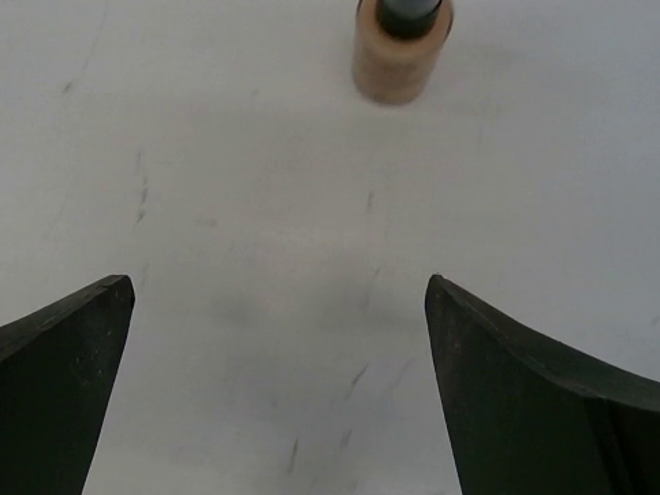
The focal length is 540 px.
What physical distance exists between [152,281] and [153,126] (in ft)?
0.241

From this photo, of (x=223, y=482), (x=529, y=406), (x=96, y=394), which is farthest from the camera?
(x=223, y=482)

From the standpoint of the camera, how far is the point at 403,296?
0.796 ft

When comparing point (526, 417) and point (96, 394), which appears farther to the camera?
point (96, 394)

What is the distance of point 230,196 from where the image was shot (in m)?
0.246

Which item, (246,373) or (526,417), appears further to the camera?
(246,373)

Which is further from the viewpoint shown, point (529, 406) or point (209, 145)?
point (209, 145)

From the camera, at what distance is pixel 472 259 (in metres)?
0.245

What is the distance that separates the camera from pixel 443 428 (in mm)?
237

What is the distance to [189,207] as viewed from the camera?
24.5 cm

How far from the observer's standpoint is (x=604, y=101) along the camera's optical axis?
0.253m

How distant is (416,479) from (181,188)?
0.166m

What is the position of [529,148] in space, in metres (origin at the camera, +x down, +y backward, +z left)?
(-0.046, -0.250, -0.092)

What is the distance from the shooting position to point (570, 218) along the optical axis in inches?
9.74

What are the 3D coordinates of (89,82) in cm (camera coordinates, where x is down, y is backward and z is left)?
(-8.0, -25.0, 11.7)

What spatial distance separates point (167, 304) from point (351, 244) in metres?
0.088

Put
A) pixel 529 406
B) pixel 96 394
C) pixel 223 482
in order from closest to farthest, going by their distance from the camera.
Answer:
pixel 529 406, pixel 96 394, pixel 223 482

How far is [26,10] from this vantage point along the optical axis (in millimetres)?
253

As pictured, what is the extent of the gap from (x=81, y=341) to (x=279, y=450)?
14.1 centimetres

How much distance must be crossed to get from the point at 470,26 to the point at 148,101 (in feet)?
0.521

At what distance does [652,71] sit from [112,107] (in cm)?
25.6

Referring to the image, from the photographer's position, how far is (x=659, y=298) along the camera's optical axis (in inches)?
9.62

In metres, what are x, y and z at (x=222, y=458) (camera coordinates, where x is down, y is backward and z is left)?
(0.093, -0.234, 0.048)
